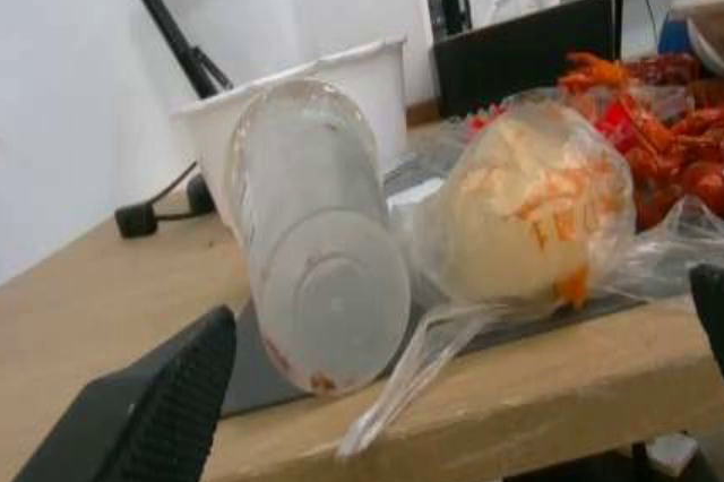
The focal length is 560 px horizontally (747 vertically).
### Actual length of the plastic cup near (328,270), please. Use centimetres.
The object referred to as the plastic cup near (328,270) is roughly 13.9 centimeters long.

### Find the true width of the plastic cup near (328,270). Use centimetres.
The width of the plastic cup near (328,270) is 5.3 centimeters.

